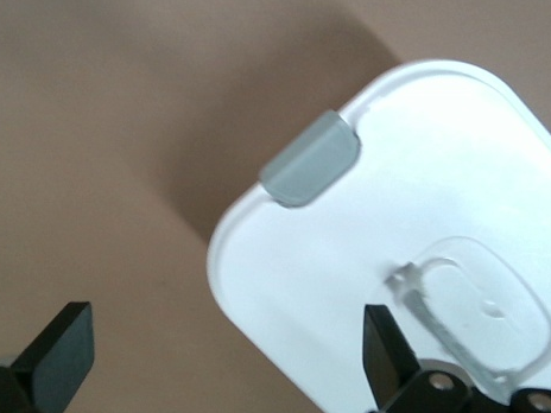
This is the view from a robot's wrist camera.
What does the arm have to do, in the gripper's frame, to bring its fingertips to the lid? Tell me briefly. It needs 117 mm to the right, 22 mm up and 125 mm forward.
